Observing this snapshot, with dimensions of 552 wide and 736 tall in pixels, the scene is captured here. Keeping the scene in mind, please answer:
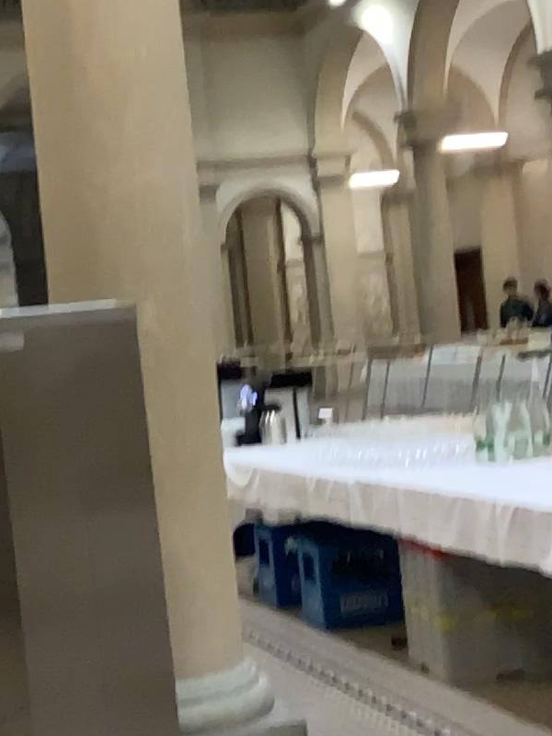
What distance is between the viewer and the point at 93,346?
3.62 meters

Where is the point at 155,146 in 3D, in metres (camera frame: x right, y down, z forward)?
(-0.39, -0.72, 4.75)

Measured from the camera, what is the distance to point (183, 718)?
4629mm

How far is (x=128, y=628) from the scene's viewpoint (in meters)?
3.65

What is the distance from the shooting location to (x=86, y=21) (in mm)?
4687

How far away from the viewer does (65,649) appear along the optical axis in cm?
355

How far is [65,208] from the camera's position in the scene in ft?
15.6

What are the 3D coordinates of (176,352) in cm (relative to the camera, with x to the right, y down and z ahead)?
(-33, -5, 485)

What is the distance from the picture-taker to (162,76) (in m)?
4.76

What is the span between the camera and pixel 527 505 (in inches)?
187

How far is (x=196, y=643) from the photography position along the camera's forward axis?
489 cm
